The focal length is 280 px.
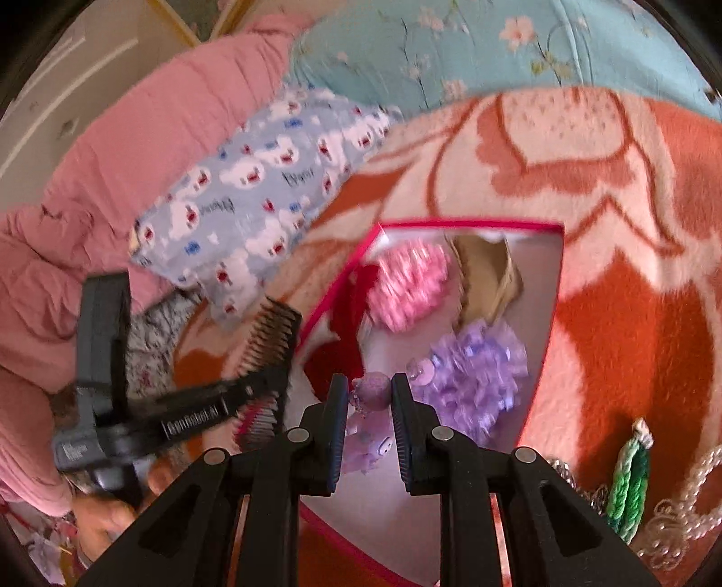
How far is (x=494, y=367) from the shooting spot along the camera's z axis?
0.150 metres

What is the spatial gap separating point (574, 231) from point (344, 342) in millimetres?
241

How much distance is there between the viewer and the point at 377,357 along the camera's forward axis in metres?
0.235

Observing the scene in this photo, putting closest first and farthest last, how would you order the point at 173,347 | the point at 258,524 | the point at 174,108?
1. the point at 258,524
2. the point at 174,108
3. the point at 173,347

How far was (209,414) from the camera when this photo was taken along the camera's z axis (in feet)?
0.388

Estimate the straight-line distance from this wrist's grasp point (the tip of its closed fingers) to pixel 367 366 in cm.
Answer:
10.6

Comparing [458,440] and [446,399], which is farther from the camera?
[446,399]

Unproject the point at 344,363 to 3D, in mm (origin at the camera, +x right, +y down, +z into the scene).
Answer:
(-18, 42, 219)

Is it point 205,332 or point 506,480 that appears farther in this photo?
point 205,332

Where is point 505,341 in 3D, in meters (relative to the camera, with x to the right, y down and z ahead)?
(0.083, 0.019, 0.151)

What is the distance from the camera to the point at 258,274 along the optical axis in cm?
43.9

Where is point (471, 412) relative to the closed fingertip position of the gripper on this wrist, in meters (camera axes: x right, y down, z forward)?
(0.060, 0.023, 0.017)

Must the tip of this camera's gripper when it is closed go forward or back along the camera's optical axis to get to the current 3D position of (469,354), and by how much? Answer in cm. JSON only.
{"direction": "forward", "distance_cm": 3.1}

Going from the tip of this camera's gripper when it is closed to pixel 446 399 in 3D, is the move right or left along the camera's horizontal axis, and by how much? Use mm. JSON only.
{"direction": "right", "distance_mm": 47}

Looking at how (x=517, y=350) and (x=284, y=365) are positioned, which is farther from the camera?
(x=284, y=365)

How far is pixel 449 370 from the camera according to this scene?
0.540 feet

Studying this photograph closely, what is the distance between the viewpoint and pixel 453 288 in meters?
0.225

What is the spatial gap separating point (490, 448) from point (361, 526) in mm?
101

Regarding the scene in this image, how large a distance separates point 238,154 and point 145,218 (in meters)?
0.216

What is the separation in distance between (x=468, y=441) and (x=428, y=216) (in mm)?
308

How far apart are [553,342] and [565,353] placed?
13 mm

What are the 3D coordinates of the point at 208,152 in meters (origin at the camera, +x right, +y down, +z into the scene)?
(-0.328, -0.328, 0.443)

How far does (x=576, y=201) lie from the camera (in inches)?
8.45

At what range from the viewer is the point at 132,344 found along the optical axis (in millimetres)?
478

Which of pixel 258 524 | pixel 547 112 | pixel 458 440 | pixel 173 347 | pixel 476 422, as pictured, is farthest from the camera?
pixel 173 347

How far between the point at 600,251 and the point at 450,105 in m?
0.389

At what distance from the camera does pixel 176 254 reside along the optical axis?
391 millimetres
